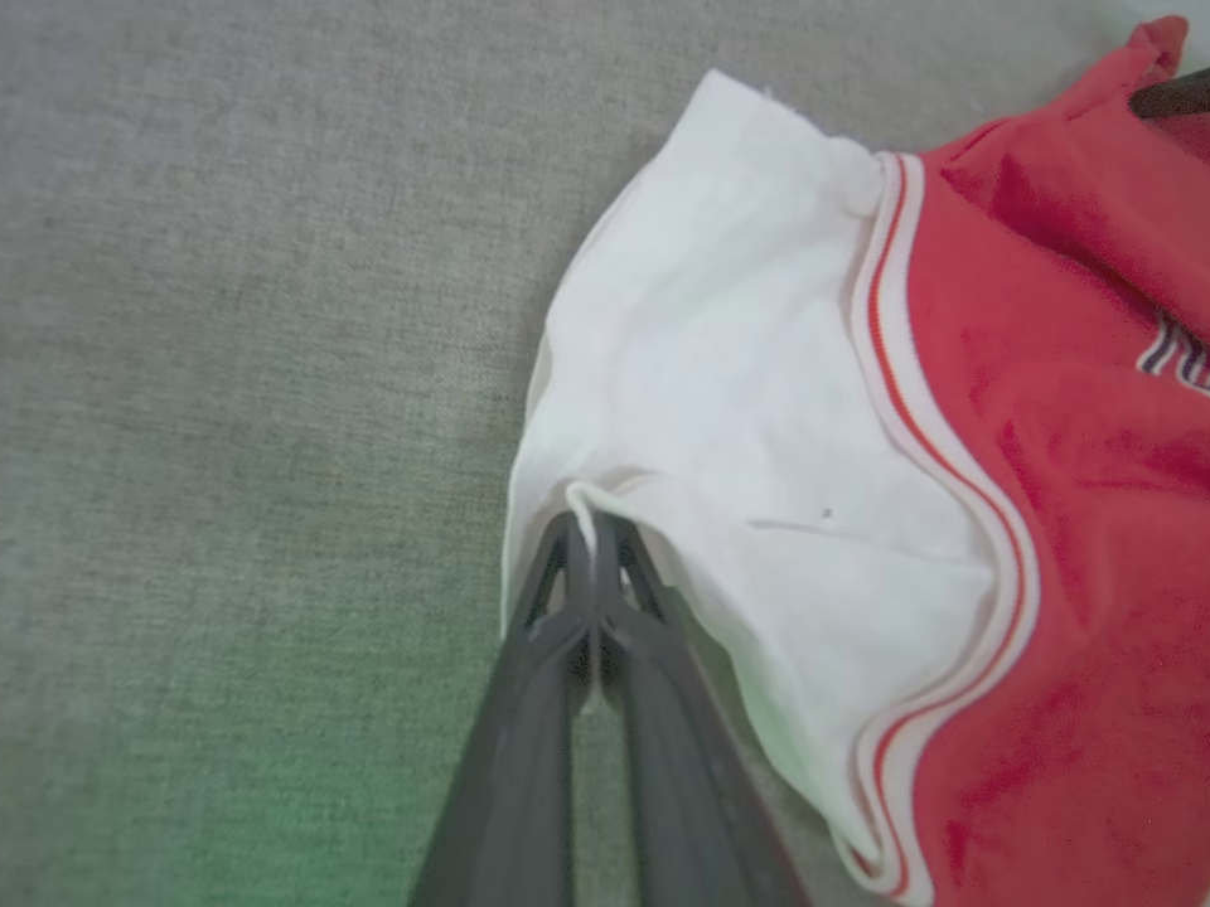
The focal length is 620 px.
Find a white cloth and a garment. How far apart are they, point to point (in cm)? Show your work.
White cloth: at (701, 423), depth ≈ 12.7 cm
Garment: at (1031, 539), depth ≈ 13.4 cm
Gap across the image ≈ 7.8 cm
Depth gap = 13.4 - 12.7 = 0.7 cm
Total distance = sqrt(gap across the image^2 + depth gap^2) = sqrt(7.8^2 + 0.7^2) = 7.8 cm
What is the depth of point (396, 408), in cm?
11.5
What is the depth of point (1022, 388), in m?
0.15
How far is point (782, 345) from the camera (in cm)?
13.7
